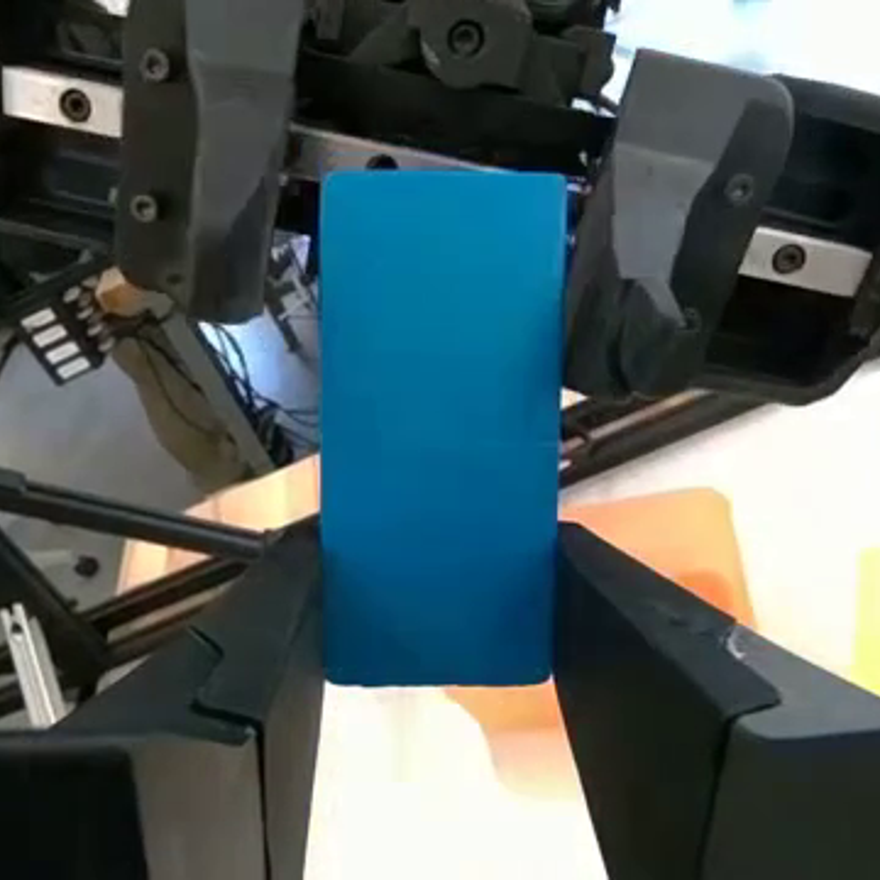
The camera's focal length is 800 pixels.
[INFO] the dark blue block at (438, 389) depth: 3.9 inches.
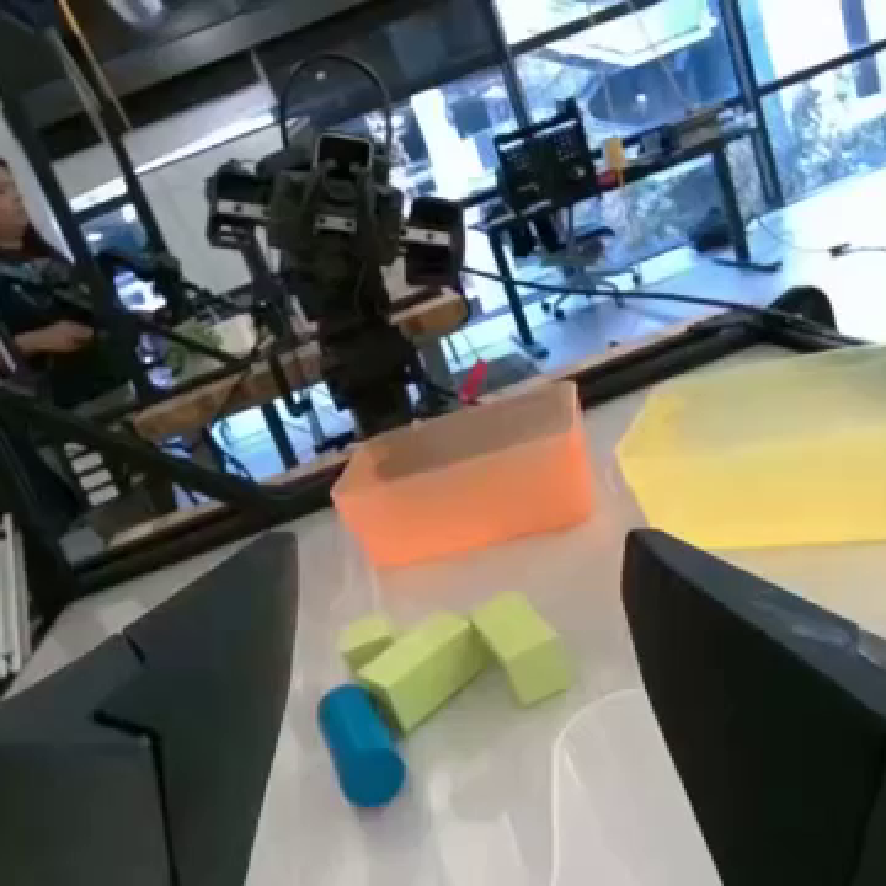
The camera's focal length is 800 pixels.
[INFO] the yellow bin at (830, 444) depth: 15.9 inches.
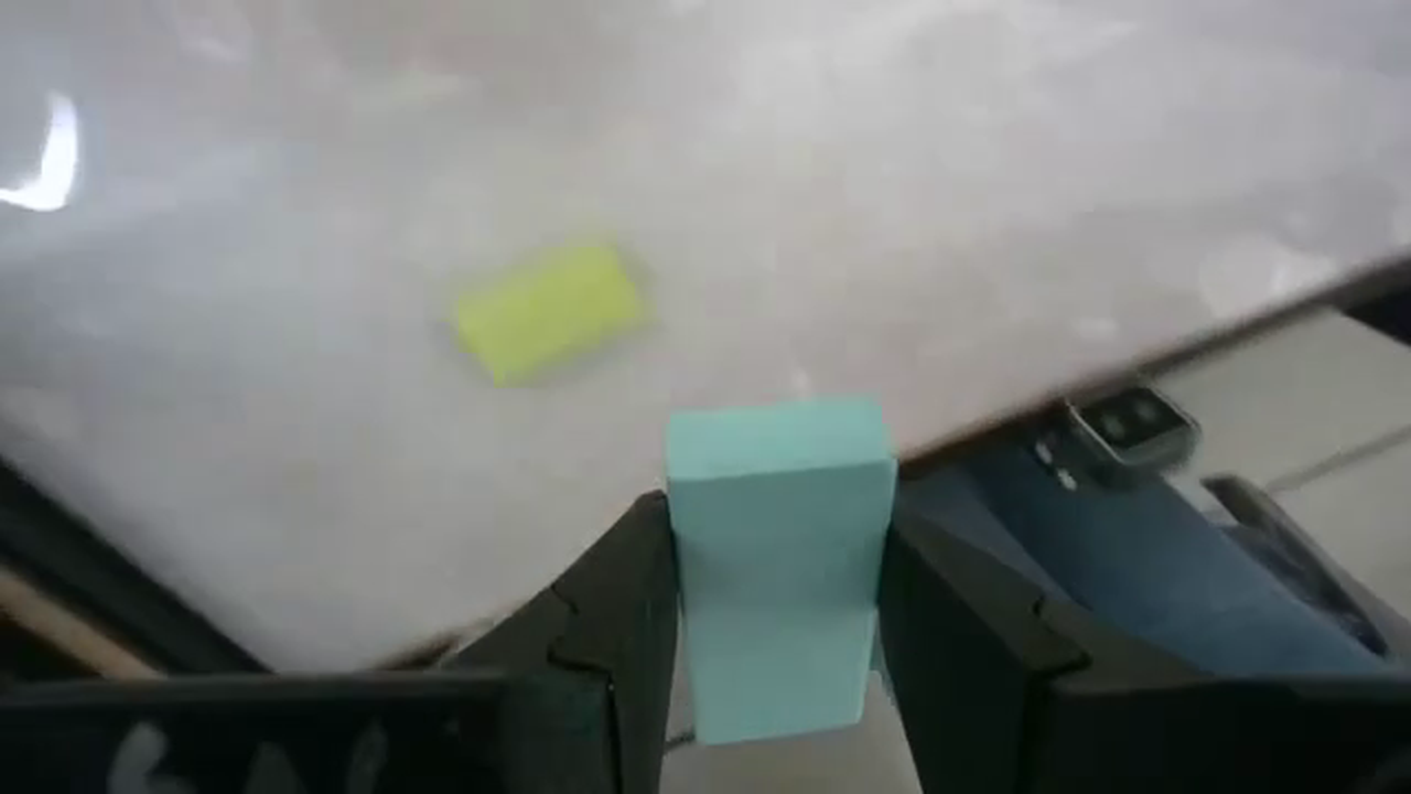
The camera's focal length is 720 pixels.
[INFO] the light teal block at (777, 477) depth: 3.5 inches.
